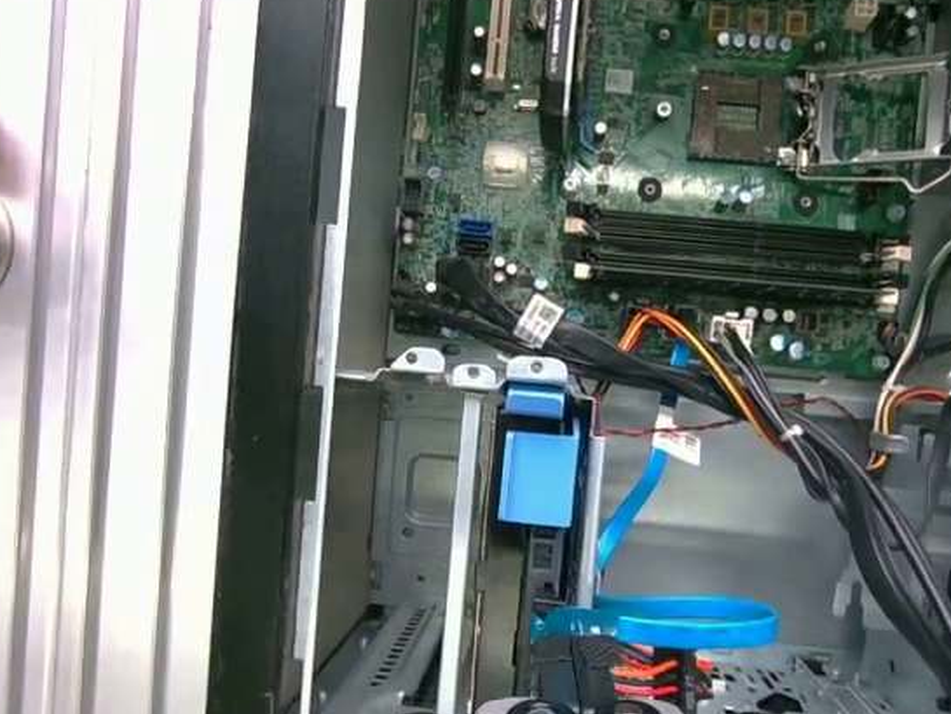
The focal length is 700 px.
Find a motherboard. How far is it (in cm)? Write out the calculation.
Pixel: (632, 140)
Edge pixels: (407, 137), (909, 177)
Apparent span = sqrt((909 - 407)**2 + (177 - 137)**2) = 504 px
Physical span ~ 23.8 cm
Distance from the camera = focal length * physical span / apparent span = 700 * 23.8 / 504 = 33.1 cm
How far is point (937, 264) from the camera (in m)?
0.32
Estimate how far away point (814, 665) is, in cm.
34.8
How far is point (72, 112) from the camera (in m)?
0.36
